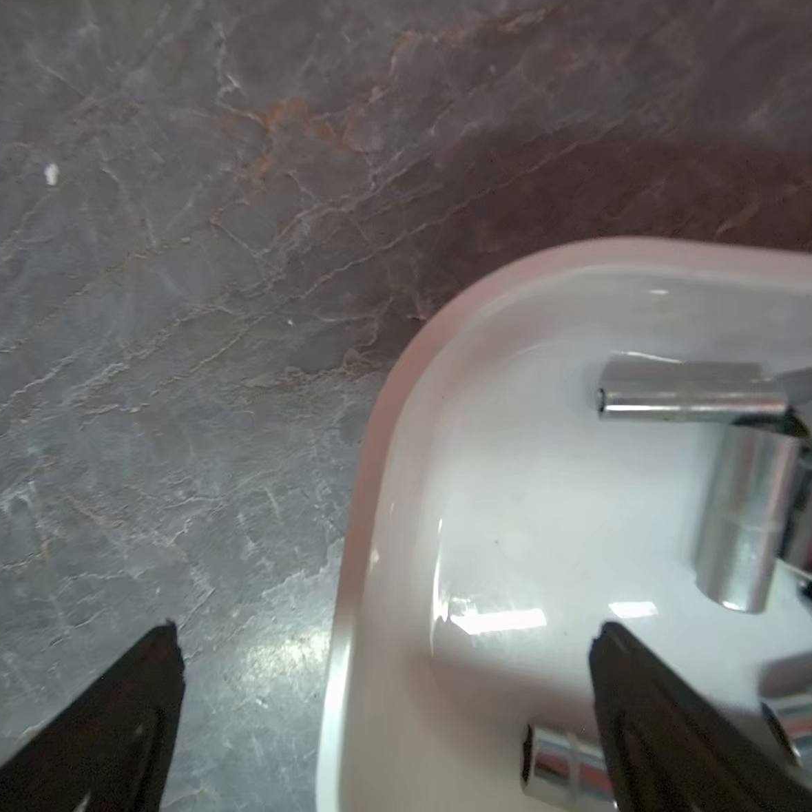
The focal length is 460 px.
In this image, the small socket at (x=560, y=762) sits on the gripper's right.
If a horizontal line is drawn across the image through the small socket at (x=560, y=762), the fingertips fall above it.
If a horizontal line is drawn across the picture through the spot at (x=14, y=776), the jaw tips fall above it.
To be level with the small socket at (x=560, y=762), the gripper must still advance 2.7 cm.
